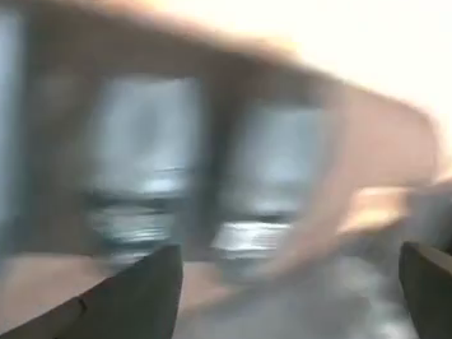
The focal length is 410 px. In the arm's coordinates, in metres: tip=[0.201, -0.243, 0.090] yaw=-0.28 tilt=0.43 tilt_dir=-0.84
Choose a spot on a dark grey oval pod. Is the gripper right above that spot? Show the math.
Dark grey oval pod: pixel (144, 128)
Going straight down, the gripper lands at: (200, 111)
Offset right in the picture ≈ -0.026 m
Offset up in the picture ≈ -0.003 m
Picture right, in the arm's axes = (cos(yaw), sin(yaw)) = (cos(-0.28), sin(-0.28)) = (0.961, -0.276)
Picture up, in the arm's axes = (-sin(yaw), cos(yaw)) = (0.276, 0.961)
Move = offset right · picture right + offset up · picture up = -0.026 · (0.961, -0.276) + (-0.003) · (0.276, 0.961) = (-0.026, 0.004) m
Goal = tip + move = (0.201, -0.243) + (-0.026, 0.004) = (0.175, -0.239) m
Length of the move = √((-0.026)² + 0.004²) = 0.026 m
Lined up (within 0.02 m)? 0.026 ≥ 0.02, so no
